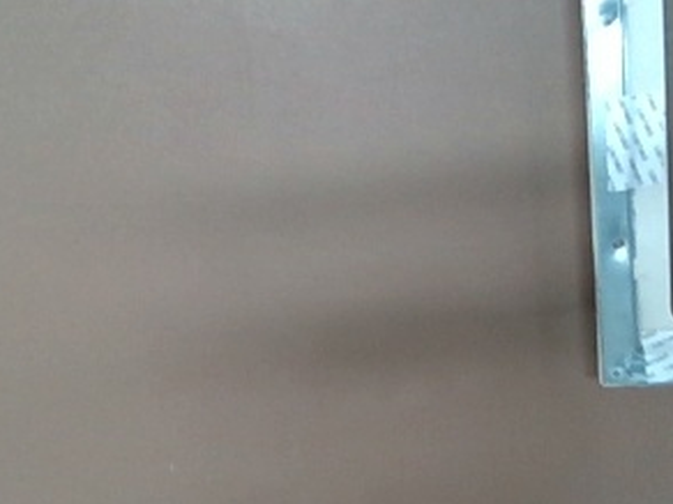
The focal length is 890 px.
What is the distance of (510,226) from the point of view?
0.535m

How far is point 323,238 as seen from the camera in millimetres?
544

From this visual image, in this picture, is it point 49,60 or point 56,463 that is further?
point 56,463

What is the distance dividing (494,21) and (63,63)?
0.255 m

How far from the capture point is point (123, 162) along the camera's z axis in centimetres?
54.1

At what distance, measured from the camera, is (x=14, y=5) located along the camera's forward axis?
20.58 inches

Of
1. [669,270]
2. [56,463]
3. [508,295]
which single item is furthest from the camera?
[56,463]

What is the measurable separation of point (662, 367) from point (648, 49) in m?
0.179

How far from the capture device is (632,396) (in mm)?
555

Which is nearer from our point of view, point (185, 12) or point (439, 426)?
point (185, 12)

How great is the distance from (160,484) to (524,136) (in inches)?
12.86

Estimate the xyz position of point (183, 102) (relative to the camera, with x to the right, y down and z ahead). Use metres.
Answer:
(-0.092, -0.089, 0.529)

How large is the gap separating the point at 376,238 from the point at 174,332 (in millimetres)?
143

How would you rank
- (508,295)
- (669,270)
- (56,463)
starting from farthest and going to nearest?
(56,463) > (508,295) > (669,270)

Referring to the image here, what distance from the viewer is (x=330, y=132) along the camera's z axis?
528 mm

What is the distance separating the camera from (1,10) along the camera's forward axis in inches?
20.62

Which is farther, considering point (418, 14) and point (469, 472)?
point (469, 472)

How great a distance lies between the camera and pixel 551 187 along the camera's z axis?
1.732 feet

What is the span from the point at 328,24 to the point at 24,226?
8.97 inches

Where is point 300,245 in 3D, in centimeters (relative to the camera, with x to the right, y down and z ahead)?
(-2.2, -0.4, 54.5)

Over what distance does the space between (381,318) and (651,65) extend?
21.3 centimetres

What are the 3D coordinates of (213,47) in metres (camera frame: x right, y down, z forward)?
(-0.072, -0.120, 0.520)

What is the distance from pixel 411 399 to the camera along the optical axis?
56.5cm
